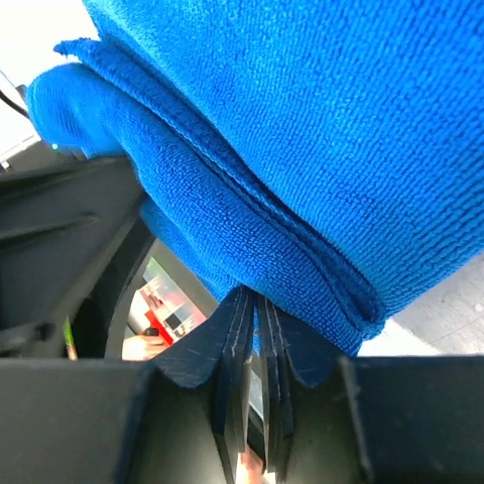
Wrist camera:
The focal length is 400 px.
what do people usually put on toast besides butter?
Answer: Jam, honey or peanut butter
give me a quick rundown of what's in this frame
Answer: A bright blue ribbed cloth fills much of the upper part of the view, with a folded edge running diagonally down to the dark gripper fingers at the bottom. A black, out-of-focus structure sits on the left. Behind it there's a blurry background with a bit of red and what looks like someone's hand, plus a pale grey surface on the right.
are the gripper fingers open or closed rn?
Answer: Closed or nearly closed
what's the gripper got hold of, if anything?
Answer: It's pinching the edge of a blue cloth at the fingertips.
sideways offset the towel at (340, 131) vs gripper
Answer in a sentence.
Answer: I'd say 2.1 centimetres right.
